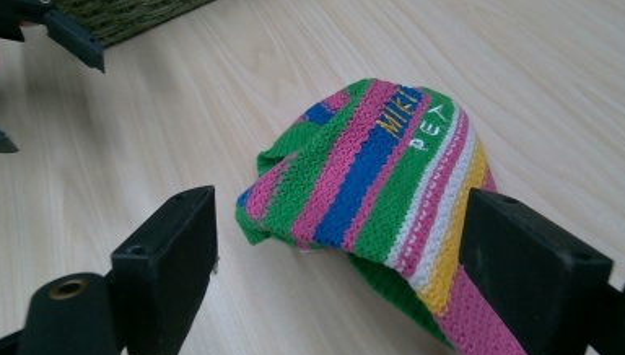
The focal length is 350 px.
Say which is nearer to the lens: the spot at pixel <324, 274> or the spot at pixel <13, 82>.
the spot at pixel <324, 274>

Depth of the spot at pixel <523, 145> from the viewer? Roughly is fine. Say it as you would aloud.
twenty-three centimetres

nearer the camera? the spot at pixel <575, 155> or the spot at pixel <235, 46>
the spot at pixel <575, 155>

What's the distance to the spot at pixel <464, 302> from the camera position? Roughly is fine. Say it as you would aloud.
fourteen centimetres

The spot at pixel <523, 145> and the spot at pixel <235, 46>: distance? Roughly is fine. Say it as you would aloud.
twenty-three centimetres

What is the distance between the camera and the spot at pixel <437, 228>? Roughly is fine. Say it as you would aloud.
fifteen centimetres

